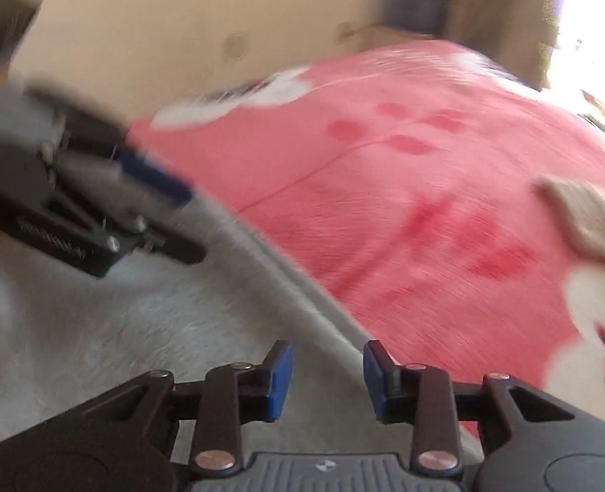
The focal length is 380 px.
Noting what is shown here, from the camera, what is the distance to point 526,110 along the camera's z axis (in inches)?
20.41

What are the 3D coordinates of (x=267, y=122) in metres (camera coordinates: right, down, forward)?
(-0.041, -0.141, 0.412)

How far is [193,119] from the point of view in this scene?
429 mm

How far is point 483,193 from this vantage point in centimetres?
32.0

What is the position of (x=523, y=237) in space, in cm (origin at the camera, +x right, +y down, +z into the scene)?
(18.2, -1.1, 27.4)

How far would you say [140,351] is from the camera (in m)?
0.19

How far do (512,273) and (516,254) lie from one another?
0.03m

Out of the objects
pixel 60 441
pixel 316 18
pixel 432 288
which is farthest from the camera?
pixel 316 18

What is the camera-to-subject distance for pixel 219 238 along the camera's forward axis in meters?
0.23

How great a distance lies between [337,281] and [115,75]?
104.4 centimetres

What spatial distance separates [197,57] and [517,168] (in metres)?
1.05

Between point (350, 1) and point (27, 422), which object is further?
point (350, 1)

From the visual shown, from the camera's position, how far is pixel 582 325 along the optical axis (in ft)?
0.67

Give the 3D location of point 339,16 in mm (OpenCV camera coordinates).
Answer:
(130, -943, 1331)

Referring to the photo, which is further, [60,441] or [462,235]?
[462,235]

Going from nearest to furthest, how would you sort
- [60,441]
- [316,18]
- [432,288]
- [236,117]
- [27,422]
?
[60,441]
[27,422]
[432,288]
[236,117]
[316,18]

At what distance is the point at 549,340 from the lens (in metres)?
0.20

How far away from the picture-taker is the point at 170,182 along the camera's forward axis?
23.7 centimetres

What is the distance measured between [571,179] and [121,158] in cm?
45.1

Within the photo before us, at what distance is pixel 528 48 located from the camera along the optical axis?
1.18 metres

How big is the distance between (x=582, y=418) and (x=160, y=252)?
215mm

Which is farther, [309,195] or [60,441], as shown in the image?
[309,195]

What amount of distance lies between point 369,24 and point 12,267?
1.64 m
